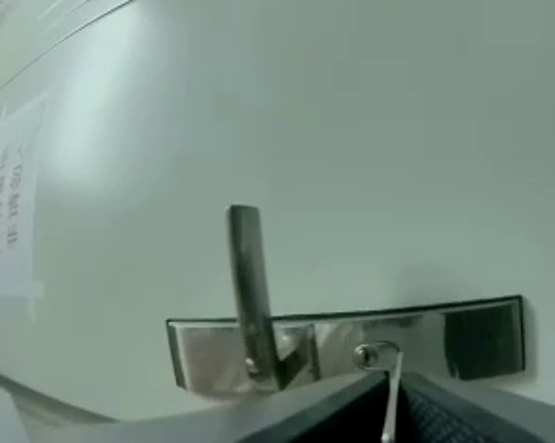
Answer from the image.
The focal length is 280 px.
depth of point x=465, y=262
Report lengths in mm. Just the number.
198
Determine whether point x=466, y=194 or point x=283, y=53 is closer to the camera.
point x=466, y=194
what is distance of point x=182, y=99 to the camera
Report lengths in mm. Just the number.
318
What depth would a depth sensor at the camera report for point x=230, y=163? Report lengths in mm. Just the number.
286
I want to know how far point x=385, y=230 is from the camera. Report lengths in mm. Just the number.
226
